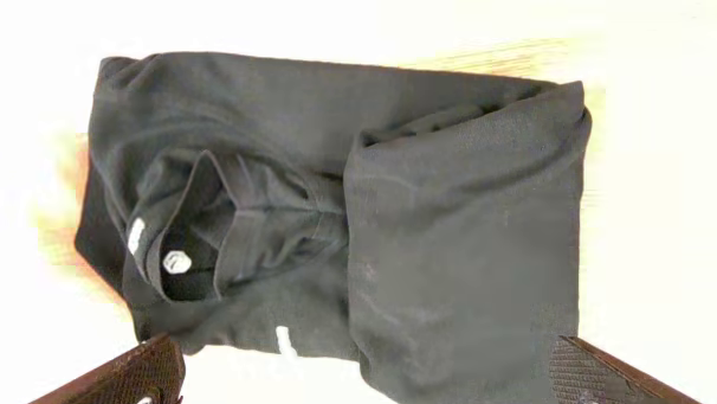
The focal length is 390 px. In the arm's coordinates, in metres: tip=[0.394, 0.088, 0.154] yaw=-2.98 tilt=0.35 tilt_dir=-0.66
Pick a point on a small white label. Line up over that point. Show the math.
Small white label: pixel (178, 262)
Going straight down, the gripper lands at: (433, 232)
Gap right in the picture: about -0.185 m
Gap up in the picture: about -0.036 m
Picture right, in the arm's axes = (cos(yaw), sin(yaw)) = (cos(-2.98), sin(-2.98)) = (-0.987, -0.161)
Picture up, in the arm's axes = (-sin(yaw), cos(yaw)) = (0.161, -0.987)
Move = gap right * picture right + gap up * picture up = -0.185 * (-0.987, -0.161) + (-0.036) * (0.161, -0.987) = (0.177, 0.065) m
New position = tip + move = (0.394, 0.088) + (0.177, 0.065) = (0.571, 0.153) m
Distance to move = sqrt(0.177^2 + 0.065^2) = 0.189 m
Lined up before moving (within 0.02 m)? 0.189 >= 0.02, so no
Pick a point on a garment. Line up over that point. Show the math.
Garment: pixel (230, 134)
Going straight down, the gripper lands at: (433, 232)
Gap right in the picture: about -0.150 m
Gap up in the picture: about 0.057 m
Picture right, in the arm's axes = (cos(yaw), sin(yaw)) = (cos(-2.98), sin(-2.98)) = (-0.987, -0.161)
Picture up, in the arm's axes = (-sin(yaw), cos(yaw)) = (0.161, -0.987)
Move = gap right * picture right + gap up * picture up = -0.150 * (-0.987, -0.161) + 0.057 * (0.161, -0.987) = (0.157, -0.032) m
New position = tip + move = (0.394, 0.088) + (0.157, -0.032) = (0.551, 0.056) m
Distance to move = sqrt(0.157^2 + (-0.032)^2) = 0.160 m
Lined up before moving (within 0.02 m)? 0.160 >= 0.02, so no
